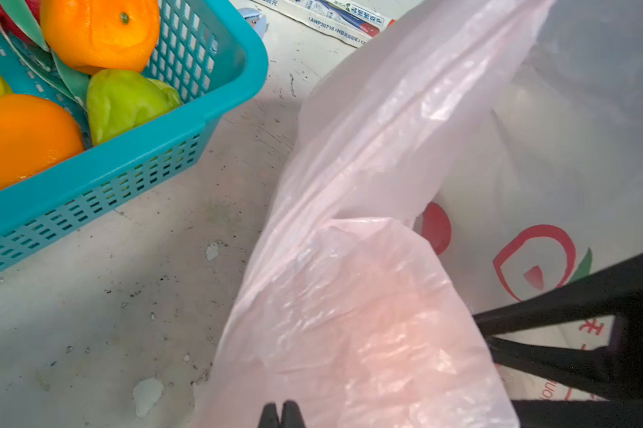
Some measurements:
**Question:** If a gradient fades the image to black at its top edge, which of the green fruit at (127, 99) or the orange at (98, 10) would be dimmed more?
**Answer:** the orange

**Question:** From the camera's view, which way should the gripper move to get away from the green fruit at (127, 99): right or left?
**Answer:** right

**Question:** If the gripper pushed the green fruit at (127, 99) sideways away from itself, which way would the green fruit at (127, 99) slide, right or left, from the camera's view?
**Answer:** left

